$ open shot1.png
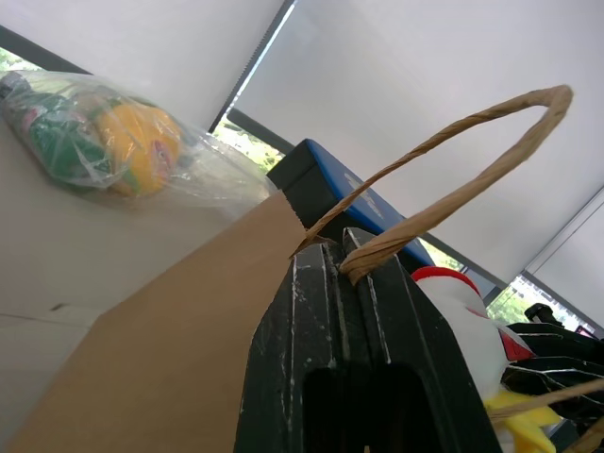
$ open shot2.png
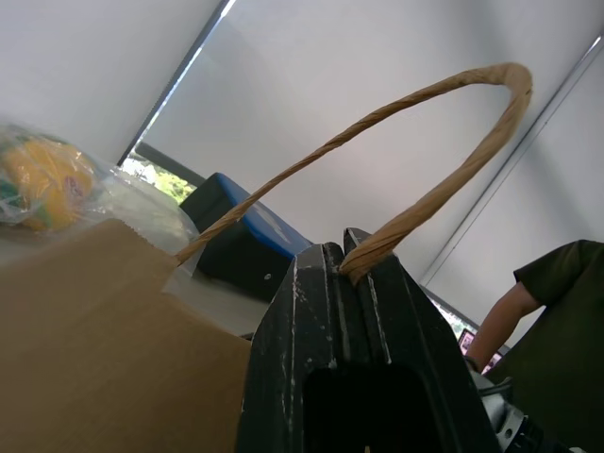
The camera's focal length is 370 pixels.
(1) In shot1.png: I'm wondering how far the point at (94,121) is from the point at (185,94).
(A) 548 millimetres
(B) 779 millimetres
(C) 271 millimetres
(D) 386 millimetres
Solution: D
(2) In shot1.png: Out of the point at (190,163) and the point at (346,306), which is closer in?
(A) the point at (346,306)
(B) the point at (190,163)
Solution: A
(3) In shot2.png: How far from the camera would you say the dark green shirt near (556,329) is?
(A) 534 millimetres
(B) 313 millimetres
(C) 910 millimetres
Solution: C
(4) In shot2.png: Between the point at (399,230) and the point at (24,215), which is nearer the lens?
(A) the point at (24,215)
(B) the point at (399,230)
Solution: B
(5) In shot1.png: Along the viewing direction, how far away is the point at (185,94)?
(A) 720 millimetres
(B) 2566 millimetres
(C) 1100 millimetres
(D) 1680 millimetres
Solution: A
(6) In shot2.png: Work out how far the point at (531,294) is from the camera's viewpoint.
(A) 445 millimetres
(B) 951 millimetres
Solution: B
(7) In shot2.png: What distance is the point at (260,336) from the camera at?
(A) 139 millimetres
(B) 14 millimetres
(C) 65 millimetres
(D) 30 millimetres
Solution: C
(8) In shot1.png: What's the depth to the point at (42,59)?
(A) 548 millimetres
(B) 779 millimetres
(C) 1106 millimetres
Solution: A
